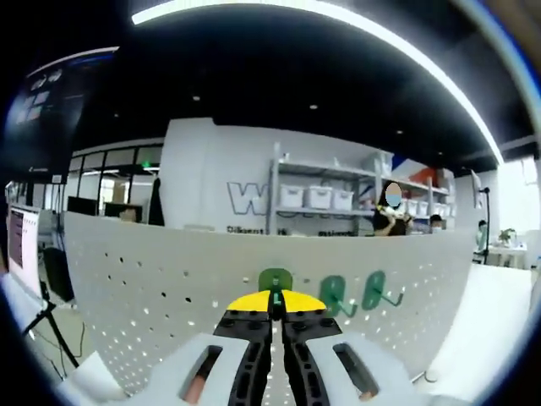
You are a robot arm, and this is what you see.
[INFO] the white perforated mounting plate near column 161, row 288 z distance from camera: 0.13 m
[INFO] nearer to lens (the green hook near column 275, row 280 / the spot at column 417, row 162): The green hook near column 275, row 280
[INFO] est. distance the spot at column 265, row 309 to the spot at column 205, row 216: 2.57 m
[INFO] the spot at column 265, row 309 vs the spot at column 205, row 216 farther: The spot at column 205, row 216
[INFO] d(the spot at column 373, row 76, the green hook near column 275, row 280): 2.56 m
